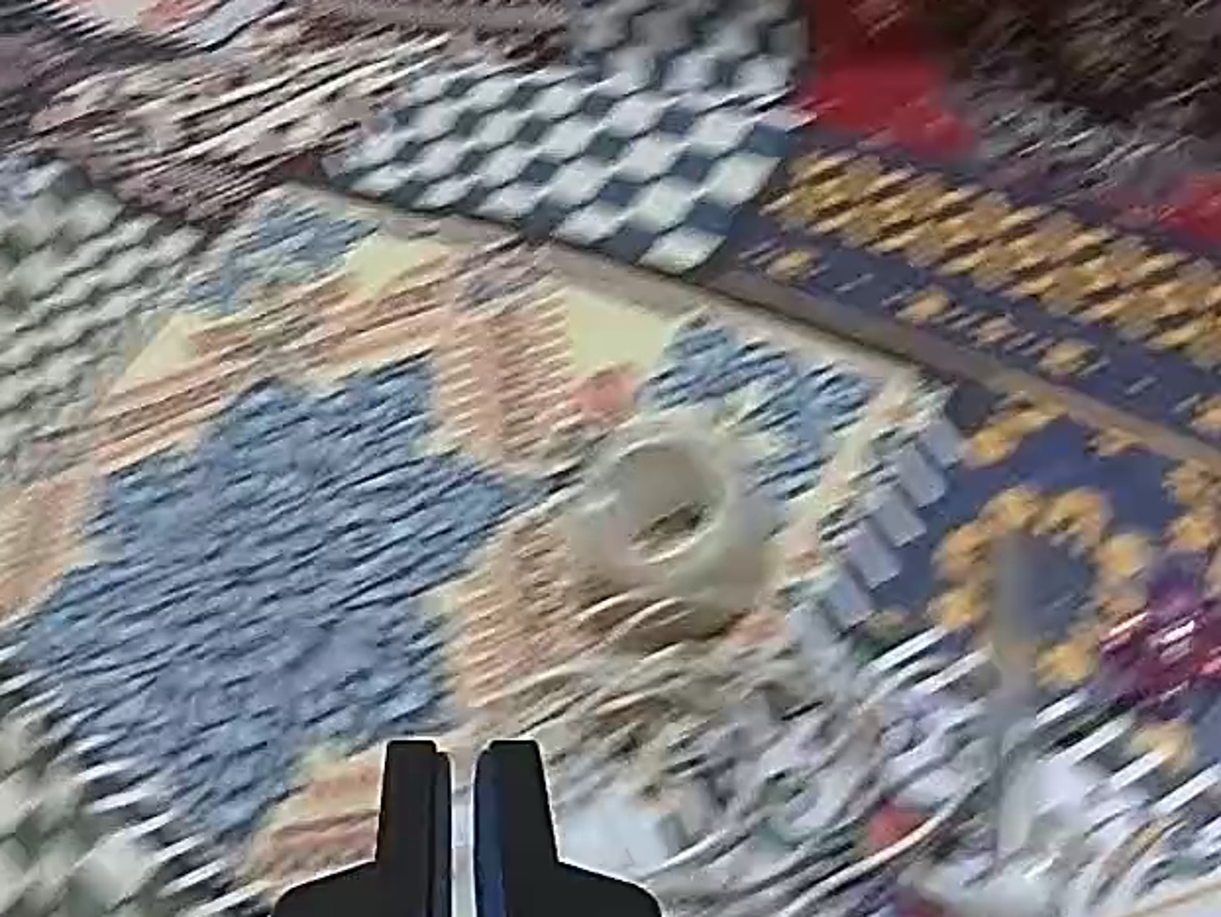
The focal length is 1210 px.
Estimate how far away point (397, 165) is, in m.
0.38
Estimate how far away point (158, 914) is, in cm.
24.9
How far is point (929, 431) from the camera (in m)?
0.24
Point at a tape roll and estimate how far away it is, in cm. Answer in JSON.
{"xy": [672, 525], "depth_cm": 25.3}
